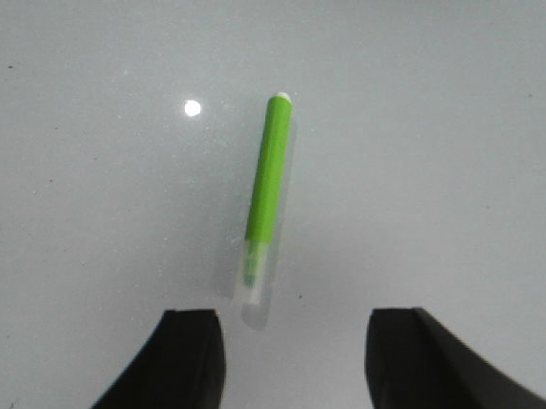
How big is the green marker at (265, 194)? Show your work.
Actual size ≈ 13.3 cm
Opposite edges: (247, 303), (283, 93)
Size in pixels = sqrt((283 - 247)^2 + (303 - 93)^2) = 213 px
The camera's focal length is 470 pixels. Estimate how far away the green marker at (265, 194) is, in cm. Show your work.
Depth = focal length * actual size / size in pixels = 470 * 13.3 / 213 = 29.3 cm
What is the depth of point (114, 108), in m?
0.313
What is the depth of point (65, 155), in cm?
30.3
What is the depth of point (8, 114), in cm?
31.2
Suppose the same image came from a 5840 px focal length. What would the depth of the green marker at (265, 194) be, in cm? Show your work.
Depth = focal length * actual size / size in pixels = 5840 * 13.3 / 213 = 364.7 cm
